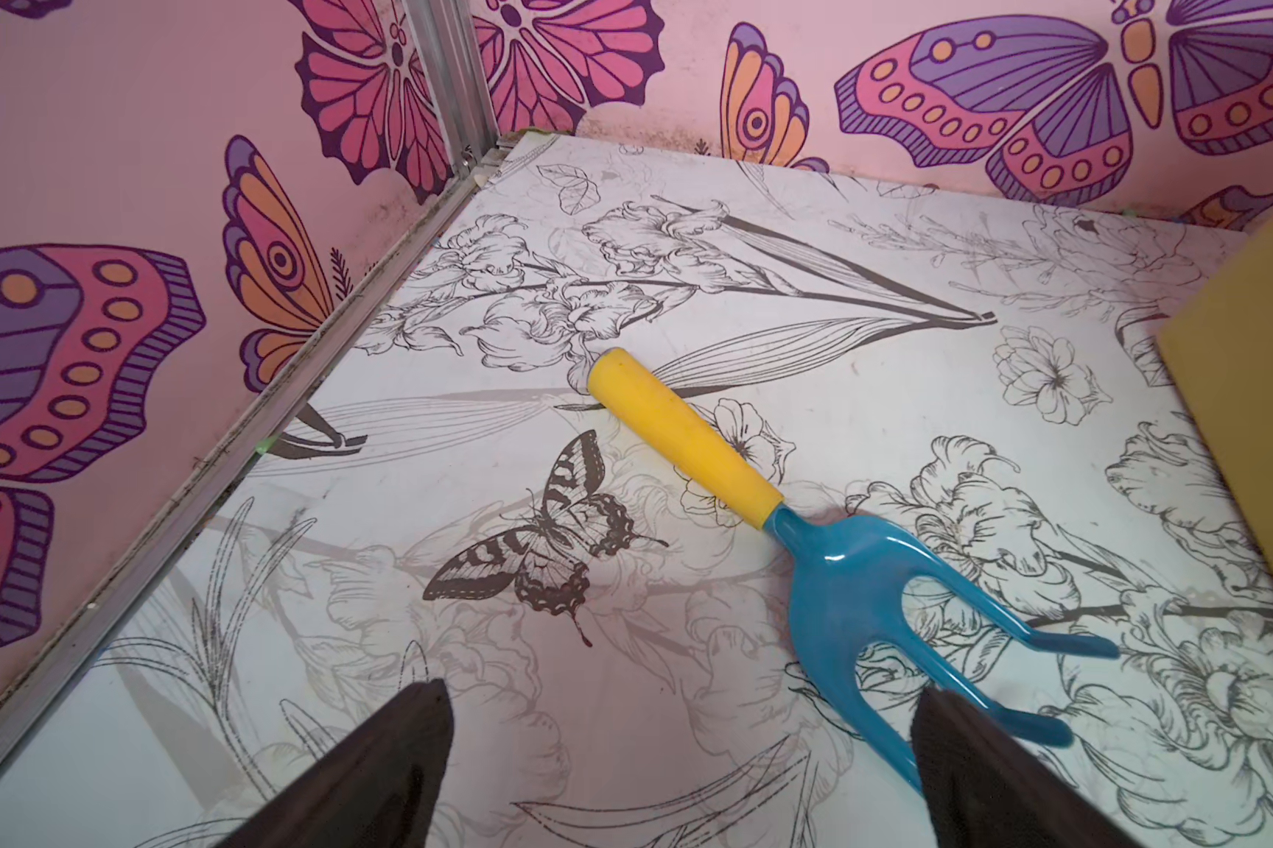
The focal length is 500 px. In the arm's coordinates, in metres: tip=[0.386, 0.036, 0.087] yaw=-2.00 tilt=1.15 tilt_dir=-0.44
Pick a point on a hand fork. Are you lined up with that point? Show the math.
Hand fork: at (765, 520)
Where the gripper would land if lowered vertically: (678, 772)
Offset right in the picture ≈ 0.032 m
Offset up in the picture ≈ 0.076 m
Picture right, in the arm's axes = (cos(yaw), sin(yaw)) = (cos(-2.00), sin(-2.00)) = (-0.416, -0.909)
Picture up, in the arm's axes = (-sin(yaw), cos(yaw)) = (0.909, -0.416)
Move = offset right × picture right + offset up × picture up = 0.032 × (-0.416, -0.909) + 0.076 × (0.909, -0.416) = (0.056, -0.061) m
New position = tip + move = (0.386, 0.036) + (0.056, -0.061) = (0.442, -0.025) m
Distance to move = √(0.056² + (-0.061)²) = 0.083 m
Lined up (within 0.02 m)? 0.083 ≥ 0.02, so no
